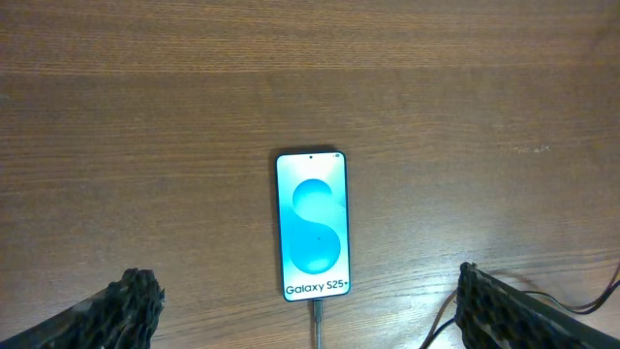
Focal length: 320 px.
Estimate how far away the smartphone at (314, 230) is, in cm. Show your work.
Physical span ≈ 15.5 cm
Edge pixels: (310, 153), (318, 298)
Span in the image = √((318 - 310)² + (298 - 153)²) = 145 px
Depth = focal length × physical span / span in the image = 320 × 15.5 / 145 = 34.2 cm
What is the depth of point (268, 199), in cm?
33.2
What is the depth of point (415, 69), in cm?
35.6
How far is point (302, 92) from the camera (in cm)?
33.2
